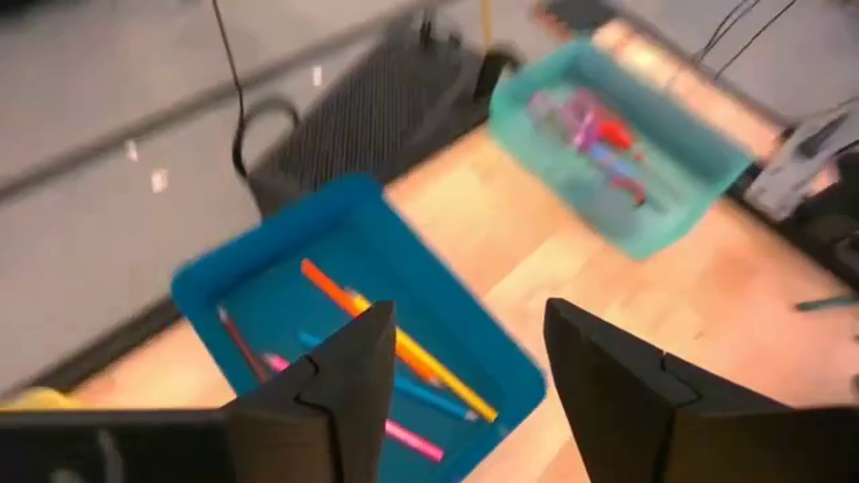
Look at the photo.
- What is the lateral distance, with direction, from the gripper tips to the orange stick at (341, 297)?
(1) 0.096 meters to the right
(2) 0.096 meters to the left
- (2) 0.096 meters to the left
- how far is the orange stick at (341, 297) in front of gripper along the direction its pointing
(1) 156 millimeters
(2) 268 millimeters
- (2) 268 millimeters
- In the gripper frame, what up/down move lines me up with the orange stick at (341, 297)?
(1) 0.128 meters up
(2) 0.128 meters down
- (2) 0.128 meters down
